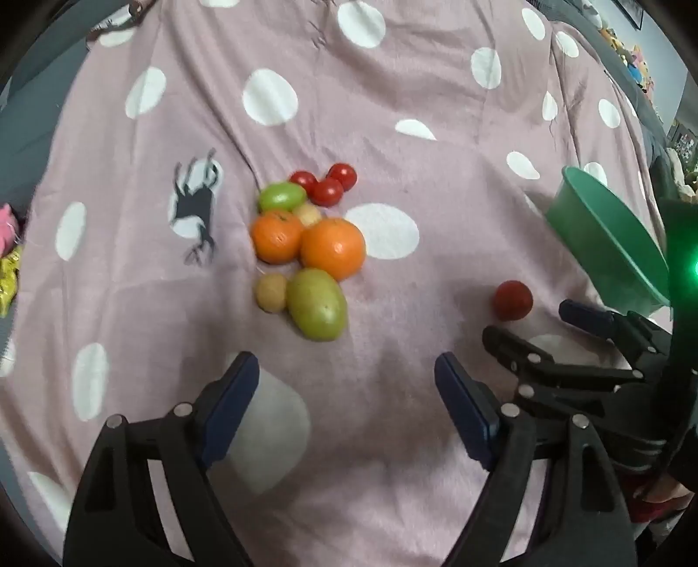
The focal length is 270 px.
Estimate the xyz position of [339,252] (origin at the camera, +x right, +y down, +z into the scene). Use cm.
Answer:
(-0.7, -2.3, 18.6)

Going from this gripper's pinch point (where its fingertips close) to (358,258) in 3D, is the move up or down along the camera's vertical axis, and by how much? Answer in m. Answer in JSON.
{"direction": "up", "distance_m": 0.054}

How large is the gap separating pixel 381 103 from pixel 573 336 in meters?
0.355

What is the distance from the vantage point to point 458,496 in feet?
0.375

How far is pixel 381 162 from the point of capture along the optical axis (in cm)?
28.4

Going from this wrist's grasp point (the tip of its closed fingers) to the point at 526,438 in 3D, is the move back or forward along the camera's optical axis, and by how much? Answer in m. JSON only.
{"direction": "back", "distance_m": 0.077}

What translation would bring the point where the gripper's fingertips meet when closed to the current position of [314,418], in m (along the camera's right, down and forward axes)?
(-0.020, 0.043, 0.011)

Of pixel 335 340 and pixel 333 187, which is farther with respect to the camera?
pixel 333 187

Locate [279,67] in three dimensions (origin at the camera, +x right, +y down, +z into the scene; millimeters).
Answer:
(-83, -261, 233)

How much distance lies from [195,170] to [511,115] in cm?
50.0

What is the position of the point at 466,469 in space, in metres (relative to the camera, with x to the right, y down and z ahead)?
(0.072, 0.113, 0.124)

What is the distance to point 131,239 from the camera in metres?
0.203

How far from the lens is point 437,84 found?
0.943ft

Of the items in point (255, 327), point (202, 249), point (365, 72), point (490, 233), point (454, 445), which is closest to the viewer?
point (454, 445)

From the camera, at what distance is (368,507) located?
112 mm

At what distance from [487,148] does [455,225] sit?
9.26 inches

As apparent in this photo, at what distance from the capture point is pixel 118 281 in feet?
0.609

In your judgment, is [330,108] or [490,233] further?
[330,108]

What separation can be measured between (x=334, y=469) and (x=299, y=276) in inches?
4.79

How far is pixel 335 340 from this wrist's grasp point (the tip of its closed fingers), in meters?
0.039

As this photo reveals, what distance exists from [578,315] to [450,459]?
14.3 centimetres

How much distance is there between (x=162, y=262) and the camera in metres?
0.199

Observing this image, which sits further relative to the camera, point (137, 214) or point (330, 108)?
point (330, 108)

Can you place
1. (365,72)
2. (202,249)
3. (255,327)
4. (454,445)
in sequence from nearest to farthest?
(454,445)
(255,327)
(202,249)
(365,72)

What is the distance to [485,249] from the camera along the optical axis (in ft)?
0.755

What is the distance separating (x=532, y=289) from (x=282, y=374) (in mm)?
215

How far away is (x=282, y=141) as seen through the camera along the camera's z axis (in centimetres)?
25.8
